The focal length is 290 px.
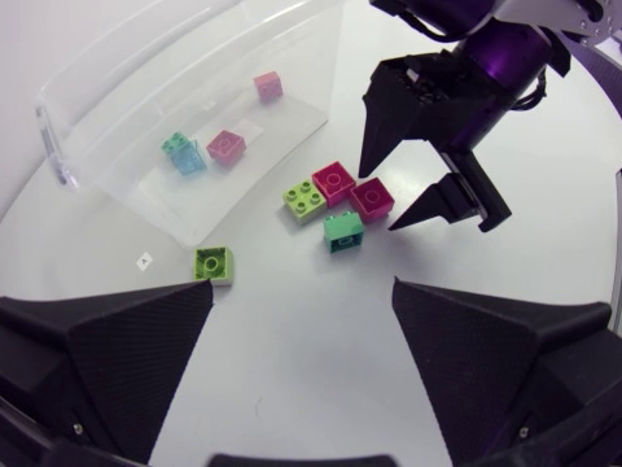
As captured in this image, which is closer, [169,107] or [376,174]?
[169,107]

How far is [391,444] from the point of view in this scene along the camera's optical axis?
0.199 m

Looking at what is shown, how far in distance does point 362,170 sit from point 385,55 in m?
0.269

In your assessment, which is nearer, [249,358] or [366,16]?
[249,358]

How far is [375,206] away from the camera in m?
0.272

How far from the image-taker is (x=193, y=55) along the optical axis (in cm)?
28.1

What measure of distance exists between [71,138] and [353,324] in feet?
1.036

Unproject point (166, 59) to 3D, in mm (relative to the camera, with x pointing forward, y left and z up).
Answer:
(257, 162, 193)

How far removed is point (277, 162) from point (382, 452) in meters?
0.309

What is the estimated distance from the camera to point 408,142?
32.2 cm

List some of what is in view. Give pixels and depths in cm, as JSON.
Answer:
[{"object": "small lime brick", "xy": [213, 265], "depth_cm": 26.1}]

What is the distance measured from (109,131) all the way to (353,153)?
0.254 meters

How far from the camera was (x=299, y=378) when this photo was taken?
0.230 meters

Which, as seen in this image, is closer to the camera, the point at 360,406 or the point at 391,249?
the point at 360,406

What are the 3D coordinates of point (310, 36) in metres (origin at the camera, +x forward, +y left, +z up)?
(0.208, -0.001, 0.165)

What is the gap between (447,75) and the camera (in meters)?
0.157

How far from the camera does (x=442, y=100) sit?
153mm

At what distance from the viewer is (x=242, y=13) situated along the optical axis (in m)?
0.287
